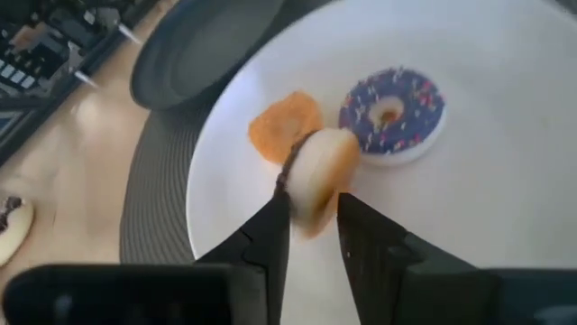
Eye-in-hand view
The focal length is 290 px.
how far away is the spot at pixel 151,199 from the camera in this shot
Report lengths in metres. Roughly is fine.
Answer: 0.24 m.
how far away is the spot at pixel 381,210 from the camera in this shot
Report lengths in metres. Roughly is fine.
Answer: 0.13 m.
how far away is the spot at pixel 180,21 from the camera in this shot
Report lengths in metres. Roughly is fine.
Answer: 0.33 m.
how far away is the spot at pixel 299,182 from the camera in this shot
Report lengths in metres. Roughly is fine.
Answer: 0.11 m.
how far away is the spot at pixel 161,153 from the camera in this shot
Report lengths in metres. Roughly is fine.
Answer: 0.26 m.
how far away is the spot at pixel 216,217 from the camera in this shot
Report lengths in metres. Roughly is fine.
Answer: 0.17 m.
